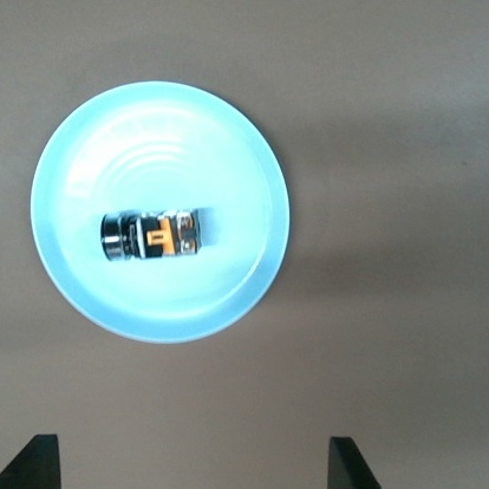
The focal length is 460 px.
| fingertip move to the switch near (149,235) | Left: 39 millimeters, up: 85 millimeters and forward: 153 millimeters. |
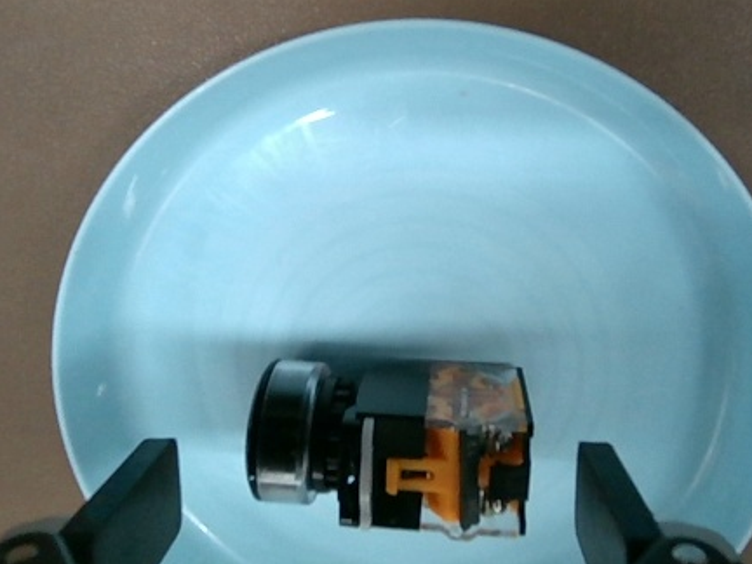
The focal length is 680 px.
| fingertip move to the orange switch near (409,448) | Right: 8 millimeters, up: 13 millimeters and back: 12 millimeters. |
